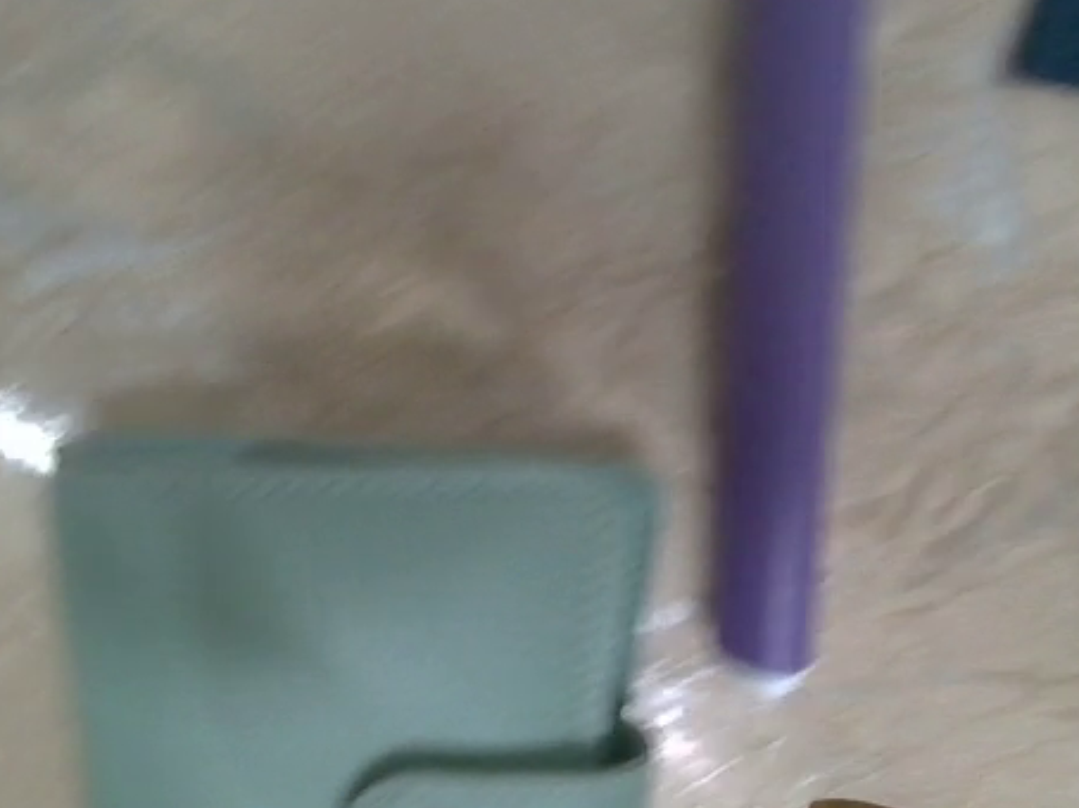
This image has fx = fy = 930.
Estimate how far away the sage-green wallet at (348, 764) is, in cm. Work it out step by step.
True span ≈ 7.9 cm
Edges: (81, 757), (649, 772)
Apparent span = √((649 − 81)² + (772 − 757)²) = 568 px
Depth = focal length × true span / apparent span = 930 × 7.9 / 568 = 12.9 cm
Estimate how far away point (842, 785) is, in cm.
16.8
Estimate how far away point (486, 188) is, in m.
0.120
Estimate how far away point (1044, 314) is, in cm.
14.0
